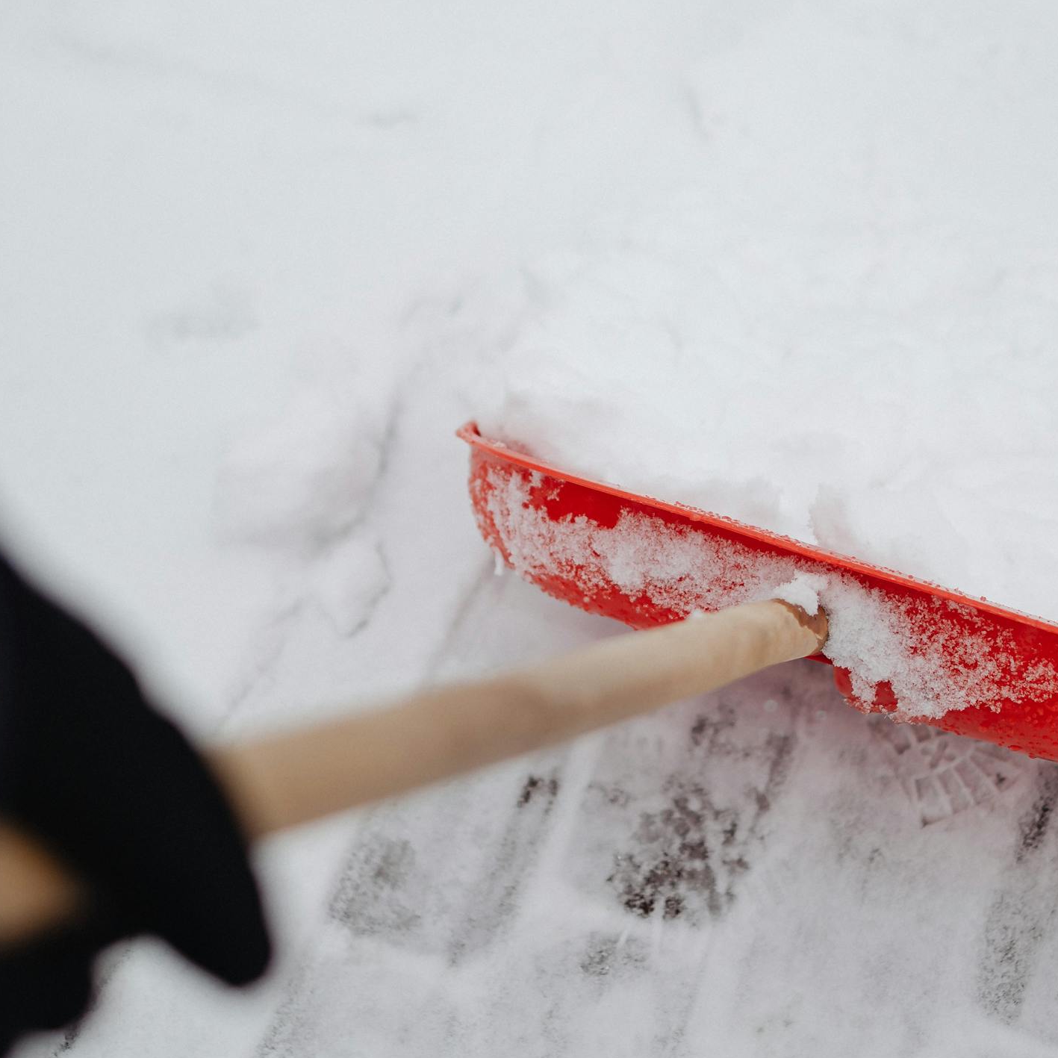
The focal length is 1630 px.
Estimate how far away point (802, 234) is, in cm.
121.0
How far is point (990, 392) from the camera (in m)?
1.077
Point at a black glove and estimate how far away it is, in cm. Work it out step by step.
Pixel: (86, 821)
Edges: (51, 1028), (92, 630)
Size in pixels = √((92 - 51)² + (1028 - 630)²) = 400 px
Real size ≈ 12.2 cm
Distance = focal length × real size / size in pixels = 1630 × 12.2 / 400 = 49.7 cm
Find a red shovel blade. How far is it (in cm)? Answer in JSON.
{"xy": [918, 623], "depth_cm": 95.4}
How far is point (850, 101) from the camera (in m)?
1.300
